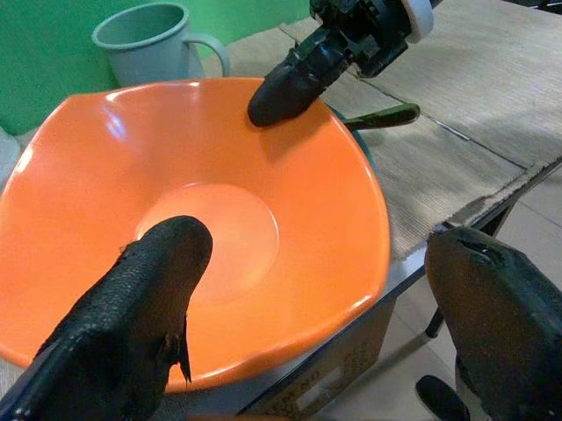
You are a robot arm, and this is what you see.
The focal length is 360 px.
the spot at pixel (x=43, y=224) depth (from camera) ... 20.1 centimeters.
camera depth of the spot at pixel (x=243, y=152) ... 25.1 centimeters.
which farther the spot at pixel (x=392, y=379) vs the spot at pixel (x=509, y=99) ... The spot at pixel (x=392, y=379).
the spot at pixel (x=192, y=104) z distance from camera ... 25.0 centimeters.
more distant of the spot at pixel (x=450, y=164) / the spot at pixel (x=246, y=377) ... The spot at pixel (x=450, y=164).
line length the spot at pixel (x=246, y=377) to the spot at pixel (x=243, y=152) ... 15.8 centimeters.
